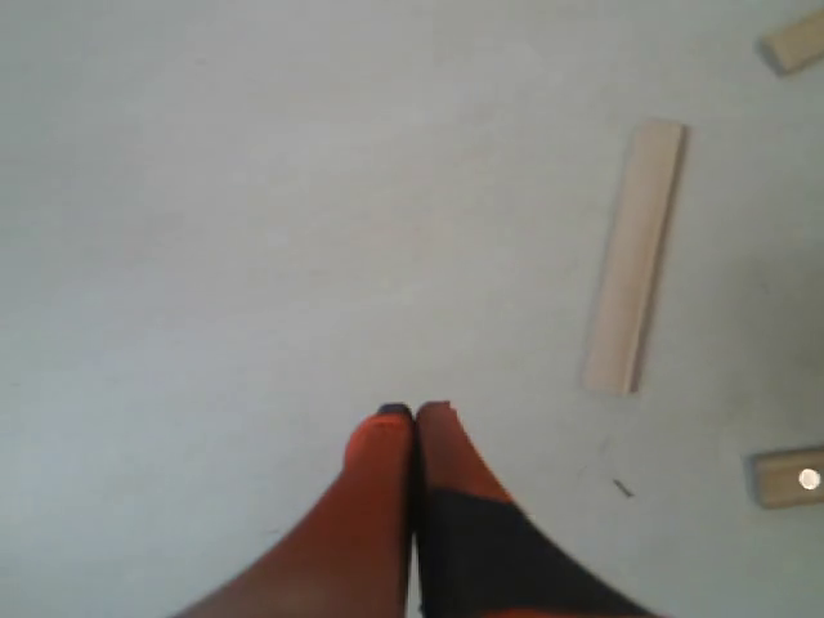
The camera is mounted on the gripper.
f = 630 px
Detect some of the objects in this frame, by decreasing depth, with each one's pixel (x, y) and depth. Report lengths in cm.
wooden block: [789, 49], 25.6 cm
wooden block: [652, 169], 25.4 cm
wooden block: [792, 478], 23.6 cm

